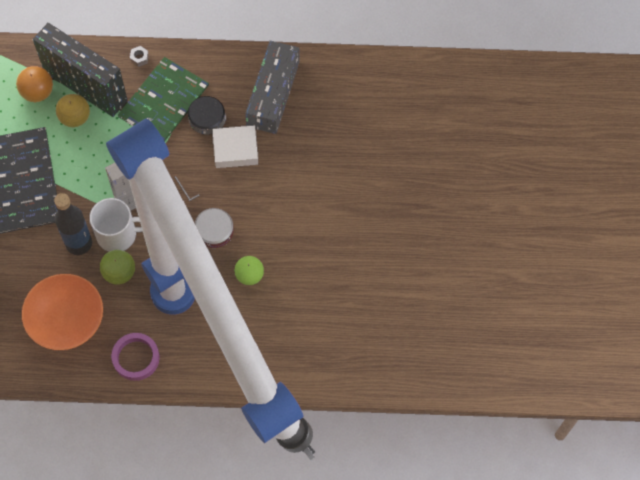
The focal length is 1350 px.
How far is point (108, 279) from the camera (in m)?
2.900
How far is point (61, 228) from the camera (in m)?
2.838
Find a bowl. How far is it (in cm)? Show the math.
Location: (62, 311)
Opposite edges: (22, 312), (102, 312)
Apparent size = 102 - 22 = 80 px
Actual size ≈ 16.9 cm
Distance from the camera = focal length · actual size / apparent size = 1350 · 16.9 / 80 = 285.2 cm
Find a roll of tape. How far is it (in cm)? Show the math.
Location: (128, 340)
Opposite edges: (135, 333), (135, 380)
Apparent size = 380 - 333 = 47 px
Actual size ≈ 10.2 cm
Distance from the camera = focal length · actual size / apparent size = 1350 · 10.2 / 47 = 293.0 cm
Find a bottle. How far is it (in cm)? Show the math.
Location: (72, 226)
Opposite edges: (58, 228), (84, 219)
Apparent size = √((84 - 58)² + (228 - 219)²) = 28 px
Actual size ≈ 5.6 cm
Distance from the camera = focal length · actual size / apparent size = 1350 · 5.6 / 28 = 270.0 cm
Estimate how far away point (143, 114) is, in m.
3.090
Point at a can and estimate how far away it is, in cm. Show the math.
Location: (215, 227)
Opposite edges: (207, 209), (224, 244)
Apparent size = √((224 - 207)² + (244 - 209)²) = 39 px
Actual size ≈ 8.9 cm
Distance from the camera = focal length · actual size / apparent size = 1350 · 8.9 / 39 = 308.1 cm
